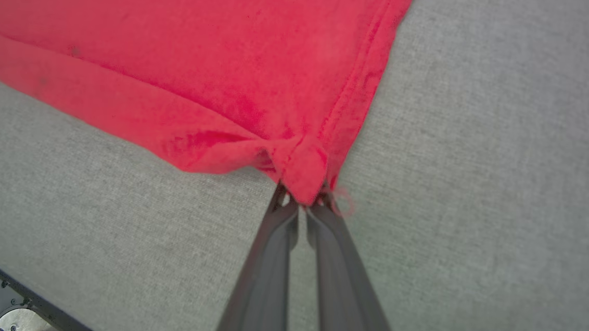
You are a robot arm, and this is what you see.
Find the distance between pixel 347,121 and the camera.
Approximately 5.2in.
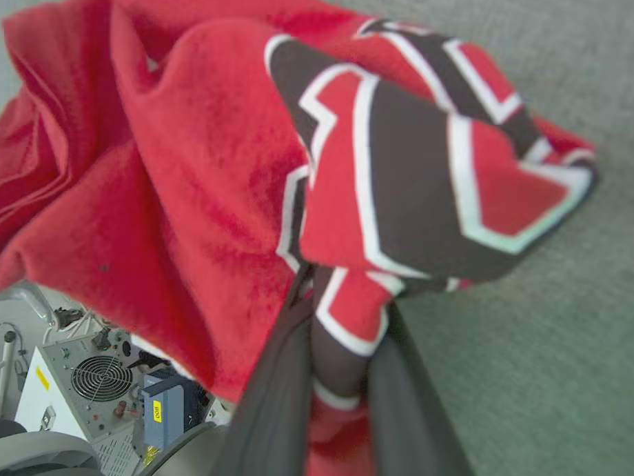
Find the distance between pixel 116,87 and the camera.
Approximately 5.1in.
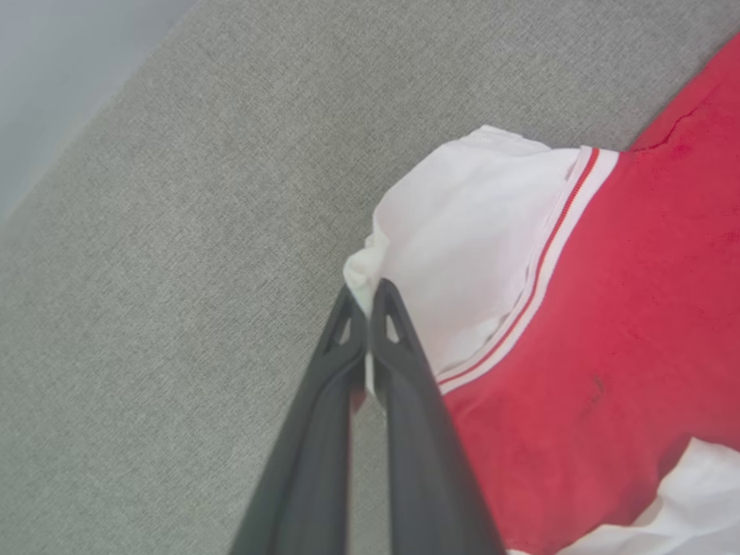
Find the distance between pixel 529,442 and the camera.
Approximately 7.8in.
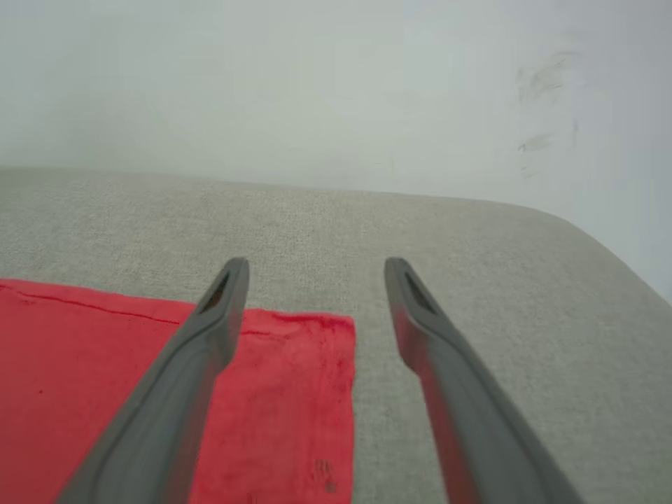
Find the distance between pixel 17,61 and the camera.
Approximately 17.3in.
